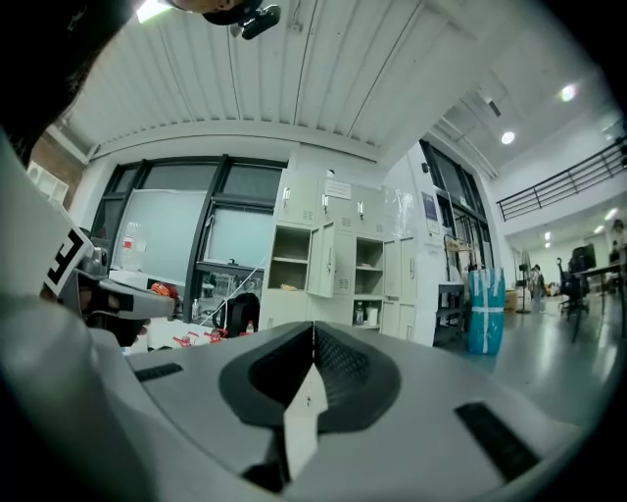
farther from camera (point (x=354, y=141) vs point (x=202, y=298)): point (x=354, y=141)
distance camera to point (x=319, y=126): 1.64 m
point (x=275, y=297) ↔ point (x=319, y=126) distance: 2.08 m
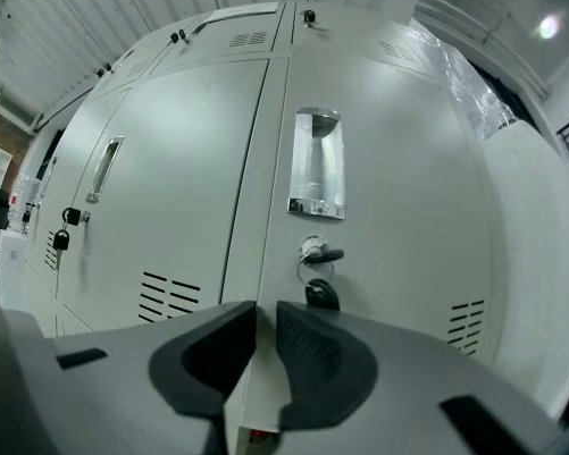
farther from camera (point (x=300, y=170) vs point (x=265, y=156)): point (x=265, y=156)
distance camera to point (x=128, y=275): 0.13 m
point (x=411, y=255) ↔ point (x=277, y=244) distance: 0.11 m
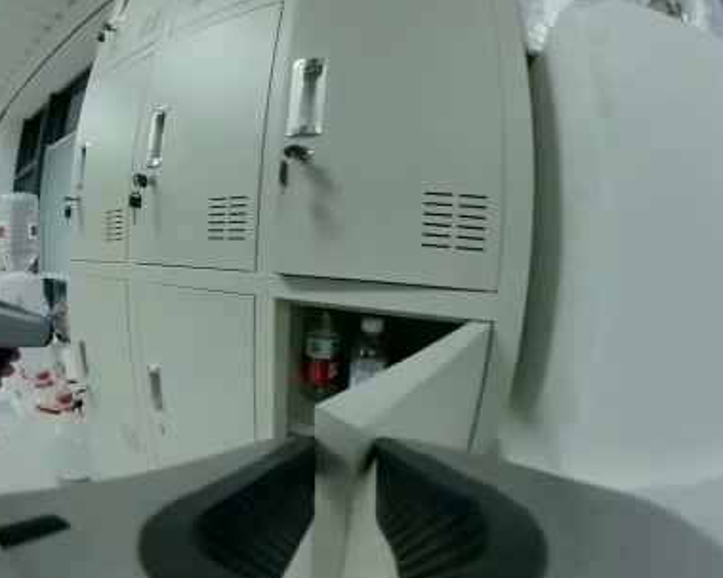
farther from camera (point (x=294, y=399) vs point (x=552, y=119)): point (x=294, y=399)
distance camera to point (x=472, y=252): 0.29 m
point (x=334, y=226) ↔ point (x=294, y=399) distance: 0.33 m
